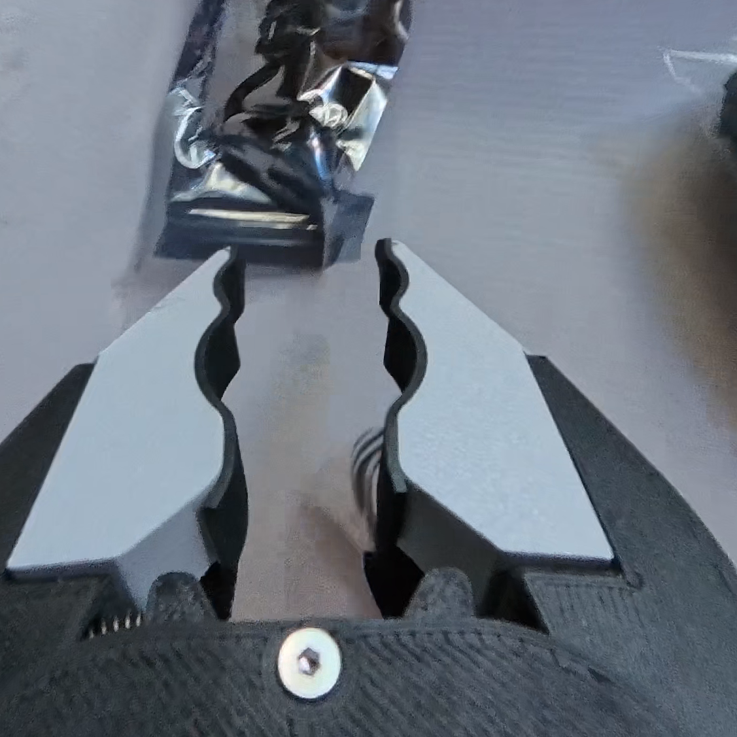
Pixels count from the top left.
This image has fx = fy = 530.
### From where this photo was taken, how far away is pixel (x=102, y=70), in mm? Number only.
160

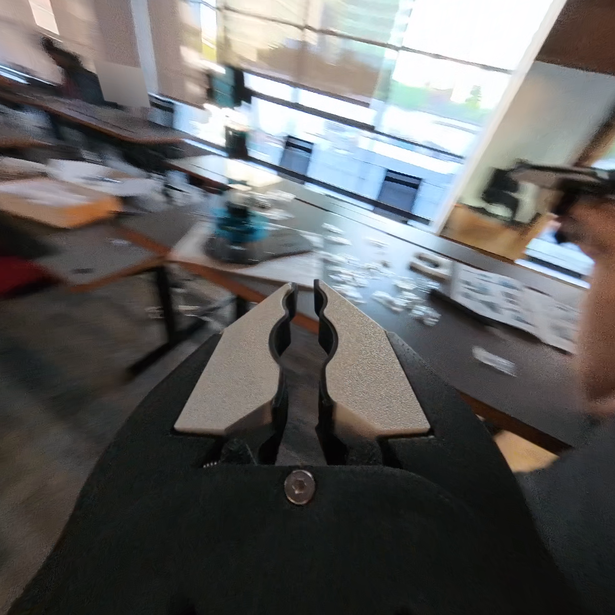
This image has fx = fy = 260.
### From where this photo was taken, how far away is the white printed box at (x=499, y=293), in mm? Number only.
715

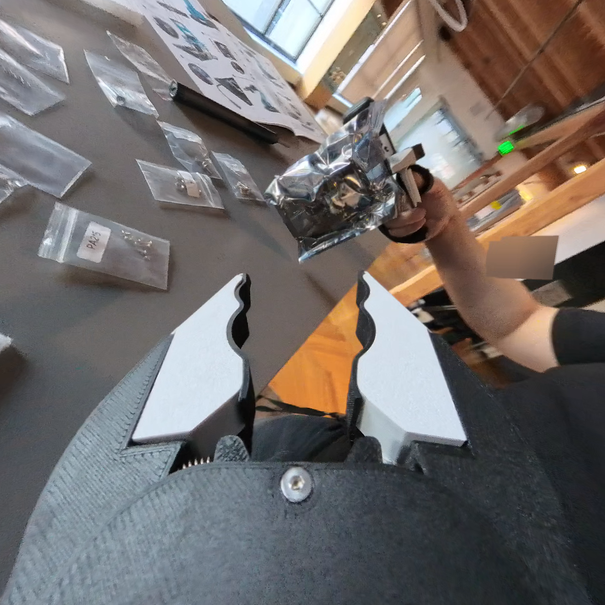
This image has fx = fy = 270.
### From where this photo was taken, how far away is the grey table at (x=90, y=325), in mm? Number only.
134

